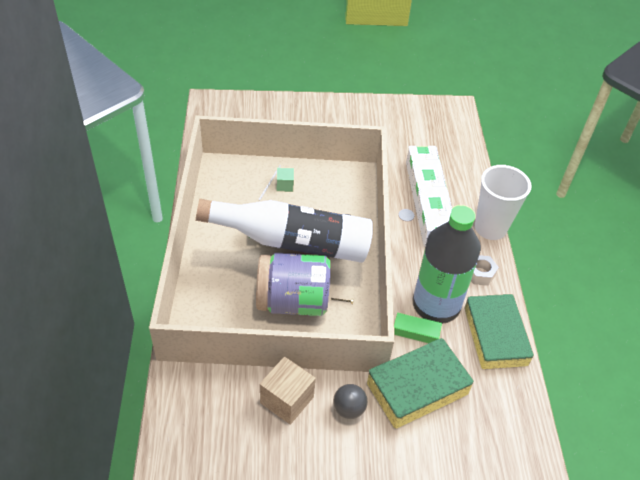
Question: Identify whichever of the sponge near (419, 382) and the nut near (487, 266) lies farther from the camera.
Answer: the nut

Question: What is the depth value of the jar near (293, 284)?
Answer: 95.5 cm

Question: Does pixel (338, 302) lie farther from the camera than pixel (627, 234)? Write 1 for yes and 0 for no.
Answer: 0

Question: I'm trying to tell which is farther from the camera, pixel (35, 142) or pixel (253, 342).
Answer: pixel (35, 142)

Question: Tell me the distance from the camera to the block near (416, 328).
Answer: 98.8 cm

Question: Which is the closer of the two, pixel (179, 398) or pixel (243, 252)?
Answer: pixel (179, 398)

Question: Compute the norm of the vector from the sponge near (419, 382) to pixel (416, 240).
Answer: 26.5 cm

Question: Is pixel (416, 240) at less than 55 cm from the camera? Write 1 for yes and 0 for no.
Answer: 0

